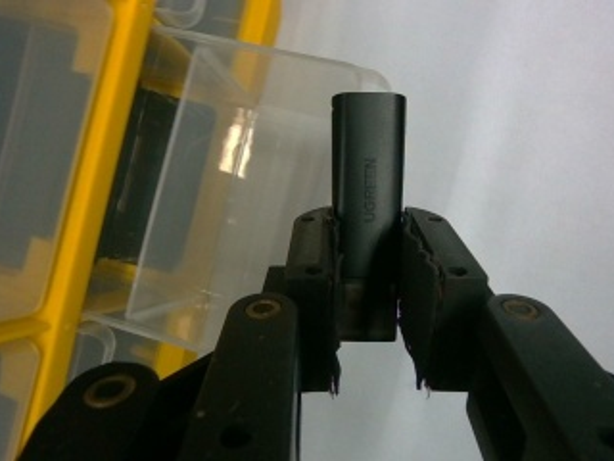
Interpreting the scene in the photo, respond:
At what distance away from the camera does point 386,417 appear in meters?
0.246

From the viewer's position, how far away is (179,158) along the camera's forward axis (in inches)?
7.19

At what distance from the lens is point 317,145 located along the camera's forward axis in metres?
0.258

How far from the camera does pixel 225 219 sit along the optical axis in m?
0.267

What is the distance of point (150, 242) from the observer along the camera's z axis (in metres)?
0.176

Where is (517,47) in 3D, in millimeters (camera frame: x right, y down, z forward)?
(122, -107, 235)

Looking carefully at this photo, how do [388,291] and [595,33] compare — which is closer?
[388,291]

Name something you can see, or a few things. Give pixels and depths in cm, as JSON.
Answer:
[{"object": "black adapter", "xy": [367, 193], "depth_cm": 9.0}, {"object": "pulled-out drawer", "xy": [238, 181], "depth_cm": 26.6}]

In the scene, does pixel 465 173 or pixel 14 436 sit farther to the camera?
pixel 465 173

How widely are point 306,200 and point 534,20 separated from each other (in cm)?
17.0

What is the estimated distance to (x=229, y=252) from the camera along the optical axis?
0.874ft

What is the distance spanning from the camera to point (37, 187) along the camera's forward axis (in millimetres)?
145

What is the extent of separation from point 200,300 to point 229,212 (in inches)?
2.26

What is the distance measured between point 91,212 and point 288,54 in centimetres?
9.3

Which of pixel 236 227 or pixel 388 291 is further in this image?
pixel 236 227

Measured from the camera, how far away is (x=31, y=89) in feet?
0.444

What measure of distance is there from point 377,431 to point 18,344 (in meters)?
0.192

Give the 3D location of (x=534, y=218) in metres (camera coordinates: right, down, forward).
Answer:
(0.131, -0.007, 0.232)
